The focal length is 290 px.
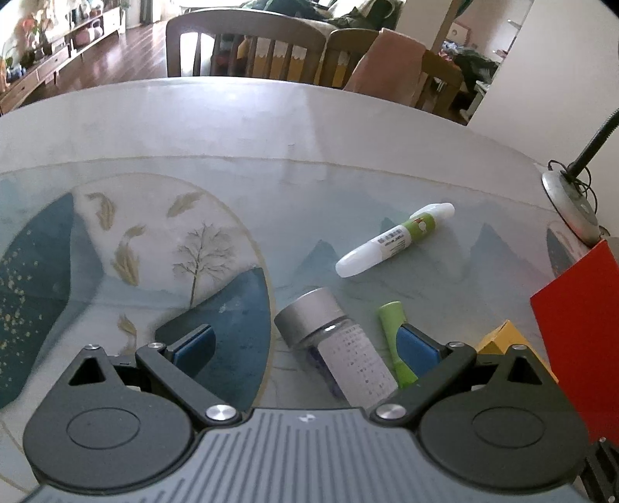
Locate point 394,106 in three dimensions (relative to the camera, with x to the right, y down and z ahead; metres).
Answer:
(0.130, -0.224, 0.373)

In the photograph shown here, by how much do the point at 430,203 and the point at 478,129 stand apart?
871mm

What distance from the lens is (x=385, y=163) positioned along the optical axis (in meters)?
0.282

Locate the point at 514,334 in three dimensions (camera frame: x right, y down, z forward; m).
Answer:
(0.147, 0.054, 0.161)

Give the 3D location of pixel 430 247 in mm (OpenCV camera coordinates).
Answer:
(105, -8, 230)

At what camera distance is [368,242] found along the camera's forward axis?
7.88 inches

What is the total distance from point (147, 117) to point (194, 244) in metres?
0.186

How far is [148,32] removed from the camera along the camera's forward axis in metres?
2.516

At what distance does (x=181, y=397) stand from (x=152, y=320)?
107 mm

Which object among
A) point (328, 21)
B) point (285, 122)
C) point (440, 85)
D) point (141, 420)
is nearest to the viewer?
point (141, 420)

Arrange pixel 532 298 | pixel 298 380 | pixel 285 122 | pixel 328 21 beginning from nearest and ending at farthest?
1. pixel 298 380
2. pixel 532 298
3. pixel 285 122
4. pixel 328 21

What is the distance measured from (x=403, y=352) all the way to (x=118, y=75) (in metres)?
3.022

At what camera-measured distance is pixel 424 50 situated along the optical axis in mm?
629

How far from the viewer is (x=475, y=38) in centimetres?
288.1

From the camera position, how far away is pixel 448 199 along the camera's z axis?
27.5 centimetres

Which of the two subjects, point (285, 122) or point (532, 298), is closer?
point (532, 298)

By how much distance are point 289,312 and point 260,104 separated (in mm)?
260

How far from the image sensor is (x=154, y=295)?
0.534 ft

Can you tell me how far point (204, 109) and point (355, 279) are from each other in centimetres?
24.5

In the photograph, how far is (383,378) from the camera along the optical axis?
0.125 meters

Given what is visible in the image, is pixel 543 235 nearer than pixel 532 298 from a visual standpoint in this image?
No

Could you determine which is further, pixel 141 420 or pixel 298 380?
pixel 298 380

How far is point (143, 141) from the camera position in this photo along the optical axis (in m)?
0.235
